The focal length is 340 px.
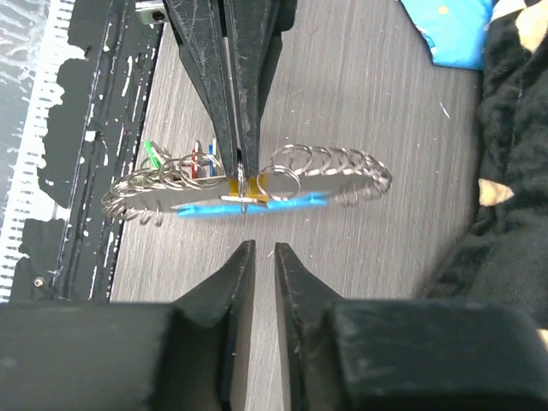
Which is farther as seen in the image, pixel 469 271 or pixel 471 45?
pixel 471 45

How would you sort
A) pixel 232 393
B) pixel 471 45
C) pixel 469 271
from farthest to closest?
1. pixel 471 45
2. pixel 469 271
3. pixel 232 393

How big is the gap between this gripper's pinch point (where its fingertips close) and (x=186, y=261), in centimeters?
26.9

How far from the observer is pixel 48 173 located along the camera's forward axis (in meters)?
0.384

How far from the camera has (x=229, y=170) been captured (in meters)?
0.146

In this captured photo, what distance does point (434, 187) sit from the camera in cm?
43.3

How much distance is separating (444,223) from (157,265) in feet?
1.190

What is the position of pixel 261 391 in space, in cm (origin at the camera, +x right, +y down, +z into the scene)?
(-0.9, 21.8, 39.9)

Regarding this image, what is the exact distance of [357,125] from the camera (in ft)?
1.402

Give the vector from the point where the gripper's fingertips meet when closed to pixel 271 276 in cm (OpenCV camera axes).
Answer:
(0.4, 6.3, 25.7)

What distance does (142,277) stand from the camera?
391 millimetres

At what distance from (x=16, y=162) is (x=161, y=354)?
449mm

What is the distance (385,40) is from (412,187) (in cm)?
19.5

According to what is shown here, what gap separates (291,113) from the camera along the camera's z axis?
0.420m

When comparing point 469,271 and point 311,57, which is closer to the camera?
point 469,271

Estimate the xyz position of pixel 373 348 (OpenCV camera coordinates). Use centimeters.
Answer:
(1.0, 1.3, 3.2)

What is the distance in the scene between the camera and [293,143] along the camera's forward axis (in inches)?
16.44

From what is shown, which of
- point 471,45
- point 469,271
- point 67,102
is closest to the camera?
point 469,271

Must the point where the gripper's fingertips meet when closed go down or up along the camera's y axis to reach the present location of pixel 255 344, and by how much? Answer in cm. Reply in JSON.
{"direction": "down", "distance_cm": 14.4}

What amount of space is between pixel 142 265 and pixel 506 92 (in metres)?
0.464

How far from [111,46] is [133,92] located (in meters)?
0.060

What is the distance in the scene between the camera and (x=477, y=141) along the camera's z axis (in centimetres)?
44.2

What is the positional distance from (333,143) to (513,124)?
198 millimetres

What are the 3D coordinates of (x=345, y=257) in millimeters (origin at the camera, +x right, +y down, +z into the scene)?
(94, 60, 417)

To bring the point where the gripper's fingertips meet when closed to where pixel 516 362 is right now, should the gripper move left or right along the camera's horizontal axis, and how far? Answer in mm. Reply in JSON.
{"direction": "right", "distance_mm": 25}

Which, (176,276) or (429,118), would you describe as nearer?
(176,276)

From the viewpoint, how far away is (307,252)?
0.413m
